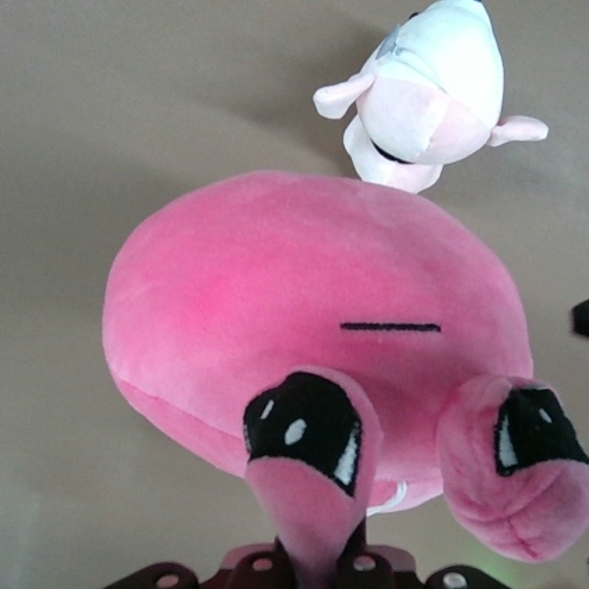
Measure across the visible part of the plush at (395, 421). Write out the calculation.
Actual size ≈ 16.3 cm
Edge pixels: (190, 192), (518, 558)
Size in pixels = √((518 − 190)² + (558 − 192)²) = 491 px
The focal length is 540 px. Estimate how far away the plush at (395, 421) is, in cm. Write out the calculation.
Depth = focal length × actual size ÷ size in pixels = 540 × 16.3 ÷ 491 = 17.9 cm
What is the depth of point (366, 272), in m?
0.17
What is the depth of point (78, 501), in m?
0.61
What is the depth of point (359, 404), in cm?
14.4
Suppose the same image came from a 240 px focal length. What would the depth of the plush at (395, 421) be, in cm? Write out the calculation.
Depth = focal length × actual size ÷ size in pixels = 240 × 16.3 ÷ 491 = 8.0 cm
